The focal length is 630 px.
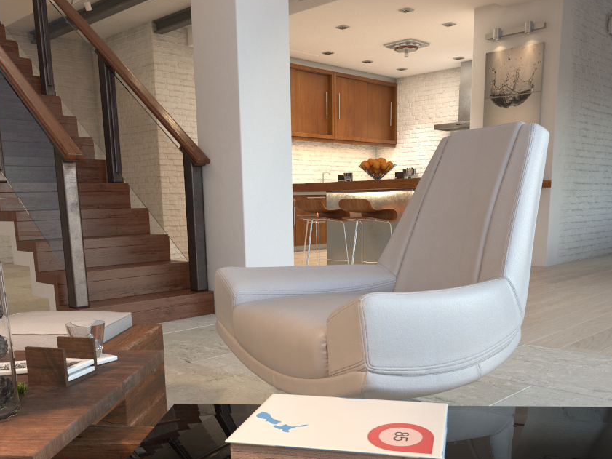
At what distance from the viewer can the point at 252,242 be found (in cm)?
419

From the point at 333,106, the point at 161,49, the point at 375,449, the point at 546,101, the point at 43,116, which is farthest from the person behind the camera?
the point at 333,106

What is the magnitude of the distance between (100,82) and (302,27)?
3754mm

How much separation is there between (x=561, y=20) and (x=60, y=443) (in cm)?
709

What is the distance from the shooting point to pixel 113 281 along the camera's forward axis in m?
4.12

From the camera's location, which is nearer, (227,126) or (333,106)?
(227,126)

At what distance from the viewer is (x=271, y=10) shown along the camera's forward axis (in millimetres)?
4291

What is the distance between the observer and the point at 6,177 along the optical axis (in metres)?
4.34

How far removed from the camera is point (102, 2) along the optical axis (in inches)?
306

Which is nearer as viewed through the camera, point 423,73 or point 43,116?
point 43,116

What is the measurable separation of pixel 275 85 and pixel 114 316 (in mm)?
2619

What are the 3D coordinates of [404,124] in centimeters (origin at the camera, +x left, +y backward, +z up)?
(-171, -1161, 179)

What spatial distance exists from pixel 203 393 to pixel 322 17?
20.2ft

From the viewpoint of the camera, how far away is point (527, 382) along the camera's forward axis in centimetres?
259

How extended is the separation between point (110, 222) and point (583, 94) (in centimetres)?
548

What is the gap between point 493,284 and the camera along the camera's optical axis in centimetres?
184

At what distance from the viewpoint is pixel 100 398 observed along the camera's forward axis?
47.4 inches

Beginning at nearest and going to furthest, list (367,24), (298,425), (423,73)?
(298,425), (367,24), (423,73)

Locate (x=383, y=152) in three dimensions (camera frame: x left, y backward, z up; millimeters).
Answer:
(-1408, -11935, 1358)

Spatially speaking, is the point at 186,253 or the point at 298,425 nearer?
the point at 298,425

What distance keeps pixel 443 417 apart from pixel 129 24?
8.69m

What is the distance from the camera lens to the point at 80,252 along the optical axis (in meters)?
3.75

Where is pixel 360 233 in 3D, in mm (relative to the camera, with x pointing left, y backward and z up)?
(-522, -6166, -50)
